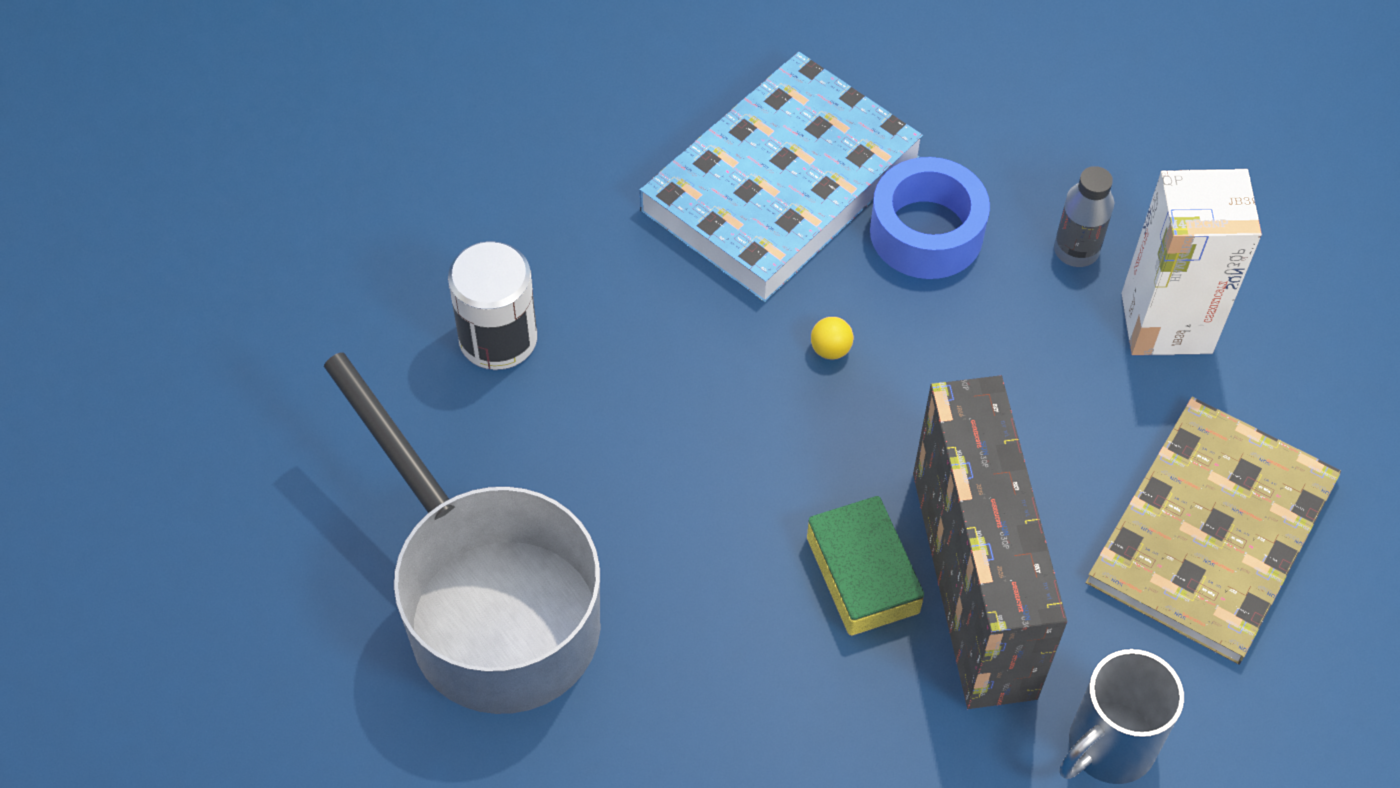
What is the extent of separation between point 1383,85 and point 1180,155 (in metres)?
0.24

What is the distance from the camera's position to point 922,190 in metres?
1.99

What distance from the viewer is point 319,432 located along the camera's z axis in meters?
1.86

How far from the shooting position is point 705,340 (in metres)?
1.92

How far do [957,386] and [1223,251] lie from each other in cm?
27.6

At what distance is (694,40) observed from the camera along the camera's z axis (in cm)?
211.1

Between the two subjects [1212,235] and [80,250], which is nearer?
[1212,235]

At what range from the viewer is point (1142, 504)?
71.10 inches

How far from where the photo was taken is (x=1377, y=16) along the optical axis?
213.5 cm

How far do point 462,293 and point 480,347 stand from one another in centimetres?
7.2

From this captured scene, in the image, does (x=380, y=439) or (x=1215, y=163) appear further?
(x=1215, y=163)

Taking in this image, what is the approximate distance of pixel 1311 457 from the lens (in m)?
1.83

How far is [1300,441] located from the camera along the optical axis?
186.1cm

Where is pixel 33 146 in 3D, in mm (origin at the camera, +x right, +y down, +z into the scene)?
(-669, -249, 2031)

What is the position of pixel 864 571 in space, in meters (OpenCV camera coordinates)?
(0.142, 0.153, 1.747)

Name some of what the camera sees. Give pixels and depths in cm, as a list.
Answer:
- ball (832, 338): 187.4 cm
- book (1214, 529): 179.3 cm

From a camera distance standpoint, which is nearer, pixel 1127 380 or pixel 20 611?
pixel 20 611

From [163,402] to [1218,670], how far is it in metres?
0.98
